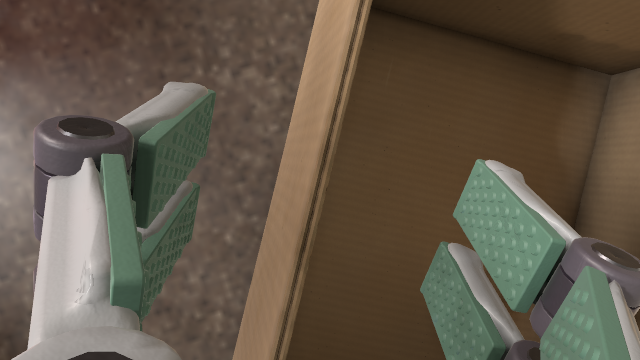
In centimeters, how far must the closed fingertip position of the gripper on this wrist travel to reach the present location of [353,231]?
28.5

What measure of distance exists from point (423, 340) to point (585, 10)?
305 millimetres

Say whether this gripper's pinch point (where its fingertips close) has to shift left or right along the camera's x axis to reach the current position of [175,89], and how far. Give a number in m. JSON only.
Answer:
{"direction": "left", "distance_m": 0.040}

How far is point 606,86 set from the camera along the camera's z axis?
0.429 m

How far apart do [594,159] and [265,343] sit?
1.261ft

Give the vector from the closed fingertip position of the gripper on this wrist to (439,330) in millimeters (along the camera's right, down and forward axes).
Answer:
(33, 34, 4)

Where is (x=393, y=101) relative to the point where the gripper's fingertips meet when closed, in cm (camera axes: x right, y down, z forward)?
(6.5, -8.3, 28.1)

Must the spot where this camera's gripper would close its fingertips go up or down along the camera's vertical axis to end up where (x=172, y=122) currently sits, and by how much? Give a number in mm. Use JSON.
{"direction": "up", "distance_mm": 23}

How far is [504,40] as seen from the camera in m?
0.407

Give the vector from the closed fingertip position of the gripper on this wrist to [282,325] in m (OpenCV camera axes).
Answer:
(-0.017, 0.044, 0.039)

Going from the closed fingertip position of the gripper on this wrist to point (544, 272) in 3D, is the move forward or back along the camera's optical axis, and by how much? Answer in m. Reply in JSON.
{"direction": "back", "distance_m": 0.033}

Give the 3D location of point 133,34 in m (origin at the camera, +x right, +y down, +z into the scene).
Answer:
(-0.163, -0.127, 0.389)

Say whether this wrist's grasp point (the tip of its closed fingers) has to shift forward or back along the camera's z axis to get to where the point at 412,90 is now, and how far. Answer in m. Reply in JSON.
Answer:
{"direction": "forward", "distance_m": 0.282}

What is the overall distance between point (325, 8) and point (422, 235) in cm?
24.4

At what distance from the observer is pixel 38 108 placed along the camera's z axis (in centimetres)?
38.3

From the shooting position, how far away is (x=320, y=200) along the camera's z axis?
16.7 centimetres

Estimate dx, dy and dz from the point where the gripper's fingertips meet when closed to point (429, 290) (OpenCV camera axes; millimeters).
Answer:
(33, 25, 17)

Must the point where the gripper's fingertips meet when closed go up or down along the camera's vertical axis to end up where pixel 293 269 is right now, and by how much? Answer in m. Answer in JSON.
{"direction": "down", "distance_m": 0.023}

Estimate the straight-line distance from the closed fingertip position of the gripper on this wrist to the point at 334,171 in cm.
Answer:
27.8

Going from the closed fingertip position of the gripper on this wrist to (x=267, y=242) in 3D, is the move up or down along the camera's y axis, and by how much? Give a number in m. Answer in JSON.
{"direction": "down", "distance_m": 0.025}
